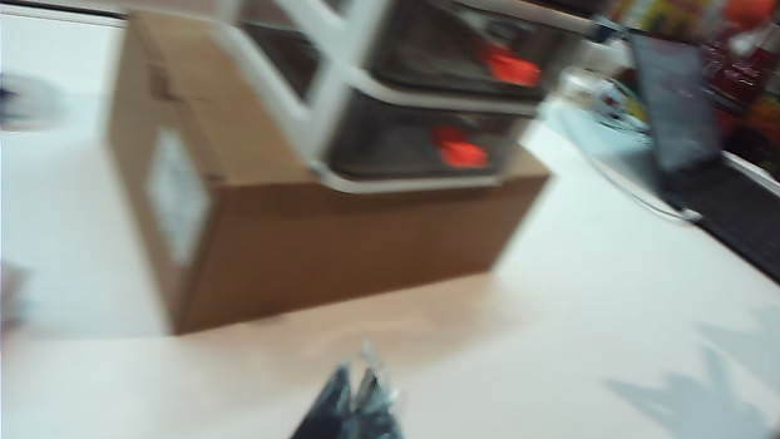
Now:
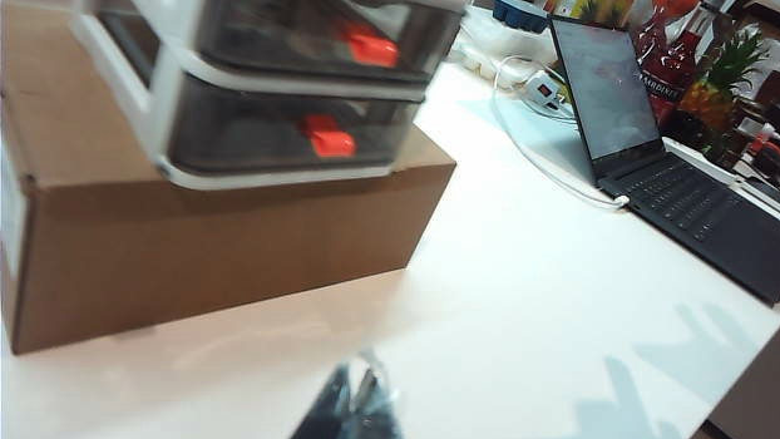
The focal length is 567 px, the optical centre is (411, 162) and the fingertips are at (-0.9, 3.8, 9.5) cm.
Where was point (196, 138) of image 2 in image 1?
[352, 146]
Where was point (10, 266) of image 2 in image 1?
[178, 255]
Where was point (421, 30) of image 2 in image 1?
[544, 50]
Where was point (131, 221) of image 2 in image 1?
[287, 219]
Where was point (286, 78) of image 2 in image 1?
[431, 94]
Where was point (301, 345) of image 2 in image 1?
[406, 340]
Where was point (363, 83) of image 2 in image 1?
[490, 99]
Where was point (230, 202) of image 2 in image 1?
[364, 205]
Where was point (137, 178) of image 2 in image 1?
[297, 181]
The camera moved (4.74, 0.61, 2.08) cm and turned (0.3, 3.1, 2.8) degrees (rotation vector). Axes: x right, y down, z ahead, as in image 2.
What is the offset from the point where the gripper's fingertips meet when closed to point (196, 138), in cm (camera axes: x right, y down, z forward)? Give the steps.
Match in image 1: (352, 146)
Lens distortion: small
With the camera's turn undone = (352, 146) rotated by (-0.3, -3.1, -2.8) degrees = (320, 153)
Disparity in x = 320 - 196 = 124 px
Pixels from centre = 320 - 411 = -91 px
Depth = (focal length * move right - pixels from centre * move ahead) / disparity = (567 * 4.74 - (-91) * 2.08) / 124 = (2687.58 - (-189.28)) / 124 = 2876.86 / 124 = 23.2 cm
Right of the camera = (x - centre x) * depth / focal length = (196 - 411) * 23.2 / 567 = -8.8 cm
Down from the camera = (y - centre y) * depth / focal length = (138 - 162) * 23.2 / 567 = -1.0 cm
Offset = (right, down, depth) - fingertips = (-8.8, -1.0, 23.2) - (-0.9, 3.8, 9.5) = (-7.9, -4.8, 13.7) cm
Is that point where the fingertips would close? no
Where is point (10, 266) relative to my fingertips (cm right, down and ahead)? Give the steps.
Match in image 1: (178, 255)
Lens distortion: small
With the camera's turn undone = (178, 255) rotated by (-0.3, -3.1, -2.8) degrees = (146, 273)
Disparity in x = 146 - 10 = 136 px
Pixels from centre = 146 - 411 = -265 px
Depth = (focal length * move right - pixels from centre * move ahead) / disparity = (567 * 4.74 - (-265) * 2.08) / 136 = (2687.58 - (-551.2)) / 136 = 3238.78 / 136 = 23.8 cm
Right of the camera = (x - centre x) * depth / focal length = (10 - 411) * 23.8 / 567 = -16.8 cm
Down from the camera = (y - centre y) * depth / focal length = (266 - 162) * 23.8 / 567 = 4.4 cm
Offset = (right, down, depth) - fingertips = (-16.8, 4.4, 23.8) - (-0.9, 3.8, 9.5) = (-15.9, 0.6, 14.3) cm
Is that point where the fingertips would close? no
